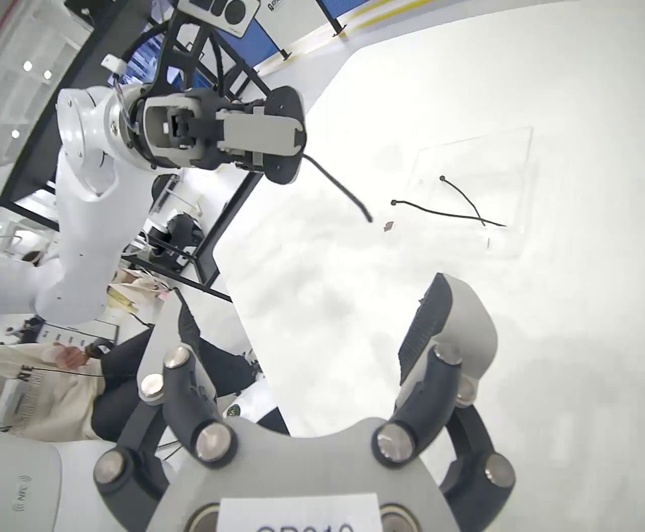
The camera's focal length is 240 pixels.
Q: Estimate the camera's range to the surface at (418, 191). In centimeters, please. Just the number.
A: 27.9
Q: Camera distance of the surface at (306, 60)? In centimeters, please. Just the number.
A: 223.7
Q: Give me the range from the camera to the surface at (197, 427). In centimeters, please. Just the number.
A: 6.4
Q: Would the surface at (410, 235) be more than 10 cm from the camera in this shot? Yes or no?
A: yes
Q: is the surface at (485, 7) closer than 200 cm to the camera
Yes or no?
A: yes
